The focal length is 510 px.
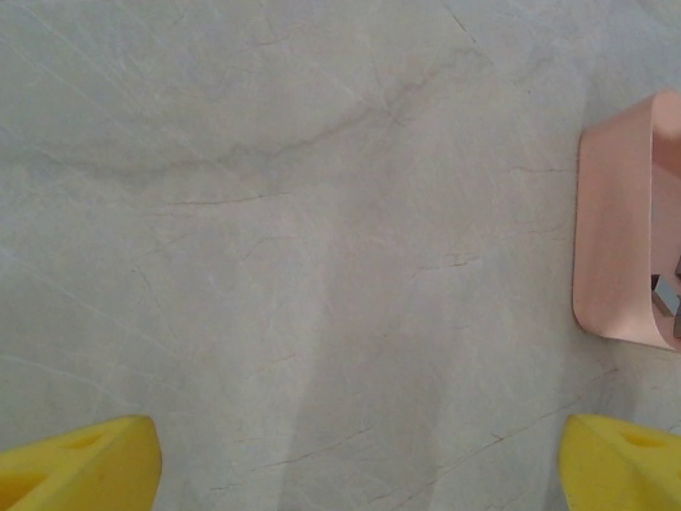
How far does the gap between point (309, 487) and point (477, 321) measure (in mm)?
100

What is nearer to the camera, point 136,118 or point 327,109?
point 136,118

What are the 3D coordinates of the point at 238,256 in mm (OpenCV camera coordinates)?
(-34, 0, 169)

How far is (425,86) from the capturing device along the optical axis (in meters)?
0.221

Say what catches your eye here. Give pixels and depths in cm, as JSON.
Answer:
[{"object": "staples", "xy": [667, 295], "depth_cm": 29.4}, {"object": "smooth pink tray", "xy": [613, 238], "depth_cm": 24.0}]

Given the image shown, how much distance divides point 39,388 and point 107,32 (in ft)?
0.349

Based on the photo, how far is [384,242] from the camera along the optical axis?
201mm

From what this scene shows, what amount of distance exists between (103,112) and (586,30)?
0.274 meters

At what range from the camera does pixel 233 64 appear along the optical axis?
17.6 cm

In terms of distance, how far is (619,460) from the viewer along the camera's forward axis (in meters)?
0.072

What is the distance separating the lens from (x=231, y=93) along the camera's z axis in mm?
174

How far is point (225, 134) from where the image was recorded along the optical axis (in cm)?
17.2

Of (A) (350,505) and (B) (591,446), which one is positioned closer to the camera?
(B) (591,446)

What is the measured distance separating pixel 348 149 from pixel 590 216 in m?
0.142

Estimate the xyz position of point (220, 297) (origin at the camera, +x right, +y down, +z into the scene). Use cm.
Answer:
(-3.9, 1.4, 16.5)

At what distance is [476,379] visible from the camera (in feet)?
0.717

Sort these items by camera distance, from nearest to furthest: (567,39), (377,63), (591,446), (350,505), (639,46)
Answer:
(591,446)
(350,505)
(377,63)
(567,39)
(639,46)

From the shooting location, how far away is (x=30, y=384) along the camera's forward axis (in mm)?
136
